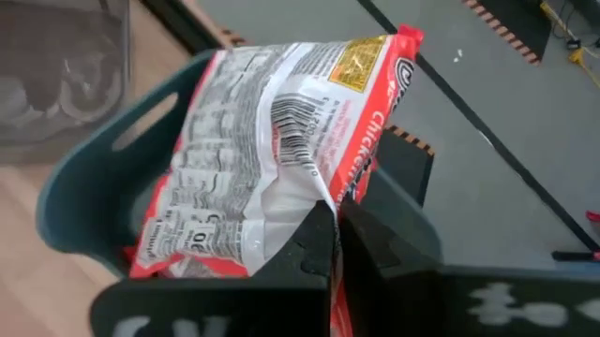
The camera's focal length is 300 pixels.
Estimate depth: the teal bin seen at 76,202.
Close to 156 millimeters.
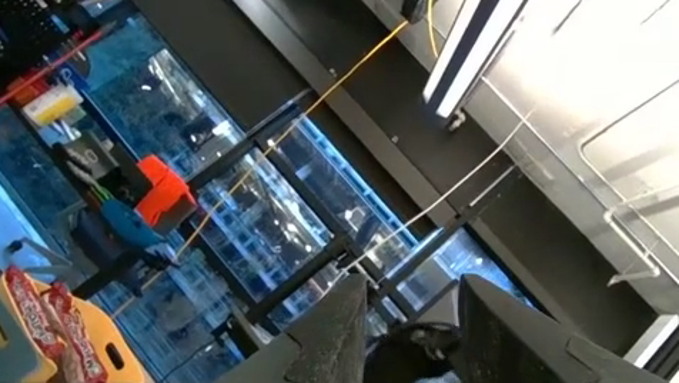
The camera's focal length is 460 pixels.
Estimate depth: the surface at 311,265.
Close to 1498 millimeters.
